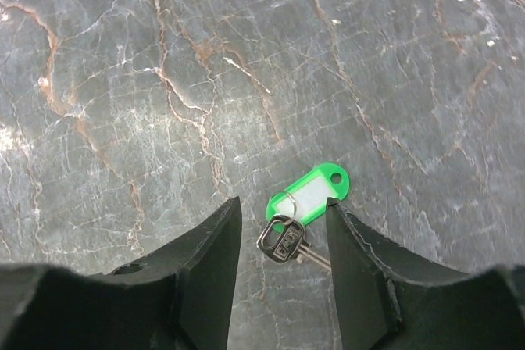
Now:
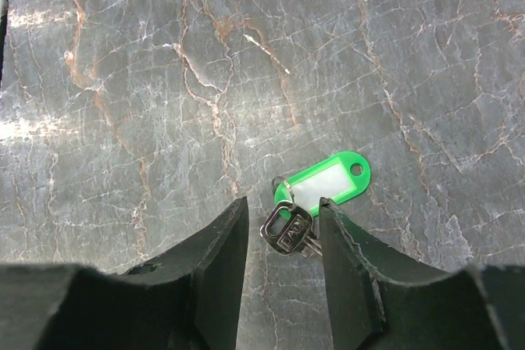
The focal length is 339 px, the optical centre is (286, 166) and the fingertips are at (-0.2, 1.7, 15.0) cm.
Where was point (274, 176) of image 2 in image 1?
[264, 189]
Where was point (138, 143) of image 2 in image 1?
[127, 166]
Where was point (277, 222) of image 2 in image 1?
[272, 235]
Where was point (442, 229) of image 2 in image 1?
[414, 224]
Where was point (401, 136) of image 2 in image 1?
[374, 145]
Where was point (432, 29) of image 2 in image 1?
[393, 49]
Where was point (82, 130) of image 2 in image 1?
[66, 157]
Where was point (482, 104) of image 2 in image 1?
[439, 114]
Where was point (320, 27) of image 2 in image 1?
[295, 49]
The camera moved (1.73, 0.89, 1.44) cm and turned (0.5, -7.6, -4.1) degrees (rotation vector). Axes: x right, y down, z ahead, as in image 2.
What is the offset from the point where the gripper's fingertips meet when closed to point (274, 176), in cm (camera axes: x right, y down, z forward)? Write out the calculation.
In image 1: (264, 189)
Lens distortion: small
Corrected for the turn = (264, 189) rotated by (-0.5, 7.6, 4.1) degrees = (307, 192)
Disparity in x = 307 − 274 = 33 px
Pixels from centre = 307 − 286 = 21 px
Depth = (focal length × move right − pixels from centre × move ahead) / disparity = (339 × 1.73 − 21 × 1.44) / 33 = (586.47 − 30.24) / 33 = 556.23 / 33 = 16.9 cm
Right of the camera = (x − centre x) × depth / focal length = (274 − 286) × 16.9 / 339 = -0.6 cm
Down from the camera = (y − centre y) × depth / focal length = (176 − 166) × 16.9 / 339 = 0.5 cm
From the fingertips = (right, down, depth) − fingertips = (-0.6, 0.5, 16.9) − (-0.2, 1.7, 15.0) = (-0.4, -1.2, 1.9) cm
Between the fingers? no
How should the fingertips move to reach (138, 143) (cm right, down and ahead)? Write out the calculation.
In image 1: (127, 166)
Lens distortion: small
Corrected for the turn = (127, 166) rotated by (-0.5, 7.6, 4.1) degrees = (179, 160)
Disparity in x = 179 − 138 = 41 px
Pixels from centre = 179 − 286 = -107 px
Depth = (focal length × move right − pixels from centre × move ahead) / disparity = (339 × 1.73 − (-107) × 1.44) / 41 = (586.47 − (-154.08)) / 41 = 740.55 / 41 = 18.1 cm
Right of the camera = (x − centre x) × depth / focal length = (138 − 286) × 18.1 / 339 = -7.9 cm
Down from the camera = (y − centre y) × depth / focal length = (143 − 166) × 18.1 / 339 = -1.2 cm
From the fingertips = (right, down, depth) − fingertips = (-7.9, -1.2, 18.1) − (-0.2, 1.7, 15.0) = (-7.7, -2.9, 3.1) cm
Between the fingers? no
